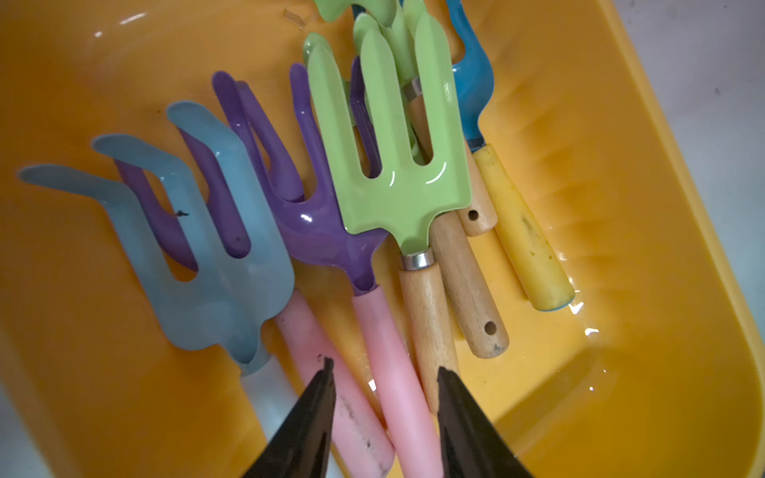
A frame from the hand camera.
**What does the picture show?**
A yellow-orange plastic bin holds several small hand garden forks in green, purple and blue, with dark gripper fingers at the bottom edge.

**Give the distance from the end effector fingertips to the light blue rake at (x=224, y=269). Round it. Reply in plain English.**
The gap is 9 centimeters.

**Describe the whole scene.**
Several small garden hand tools lie in a yellow-orange plastic bin, with a green fork on top, purple ones with pink handles, and a light blue one on the left. Some handles are bare wood, and a darker blue tool with a yellow handle lies on the right. Two dark gripper fingers reach in from the bottom, and a pale grey surface shows outside the bin.

